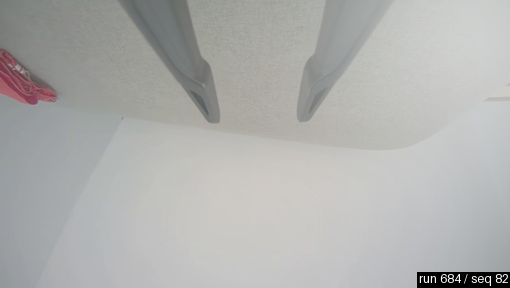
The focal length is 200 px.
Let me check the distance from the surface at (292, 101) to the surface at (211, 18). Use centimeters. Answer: Approx. 16.7 centimetres
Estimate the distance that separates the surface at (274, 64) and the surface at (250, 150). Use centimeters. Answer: Approx. 45.5 centimetres
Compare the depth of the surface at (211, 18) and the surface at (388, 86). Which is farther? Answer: The surface at (388, 86)
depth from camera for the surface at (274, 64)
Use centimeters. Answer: Approx. 26.3 centimetres
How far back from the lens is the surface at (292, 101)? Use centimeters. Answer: Approx. 32.2 centimetres
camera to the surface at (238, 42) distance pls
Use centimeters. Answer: Approx. 24.2 centimetres
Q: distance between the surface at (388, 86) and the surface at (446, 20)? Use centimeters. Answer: Approx. 9.5 centimetres
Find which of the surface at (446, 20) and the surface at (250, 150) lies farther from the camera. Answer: The surface at (250, 150)
